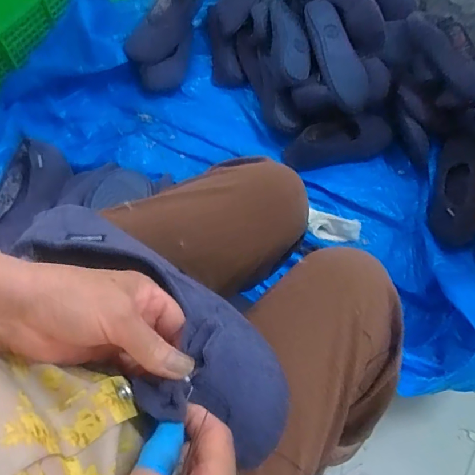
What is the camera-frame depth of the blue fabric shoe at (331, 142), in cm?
96.3
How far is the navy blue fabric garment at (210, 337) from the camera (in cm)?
31.2
